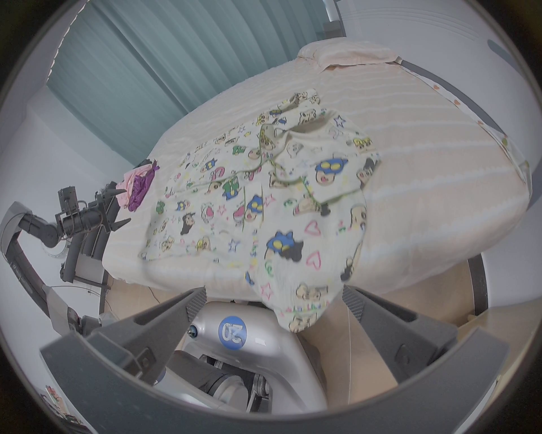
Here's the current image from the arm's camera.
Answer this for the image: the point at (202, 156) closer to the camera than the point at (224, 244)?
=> nope
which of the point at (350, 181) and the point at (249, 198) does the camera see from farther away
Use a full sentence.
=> Looking at the point at (350, 181) and the point at (249, 198), the one further back is the point at (249, 198).
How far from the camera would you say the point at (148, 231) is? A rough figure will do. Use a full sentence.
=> The estimated depth of the point at (148, 231) from the camera is 41 centimetres.
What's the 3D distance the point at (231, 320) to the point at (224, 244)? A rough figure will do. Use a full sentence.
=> From the point at (231, 320) to the point at (224, 244) it is 29 centimetres.
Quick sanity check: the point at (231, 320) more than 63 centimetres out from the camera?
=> nope
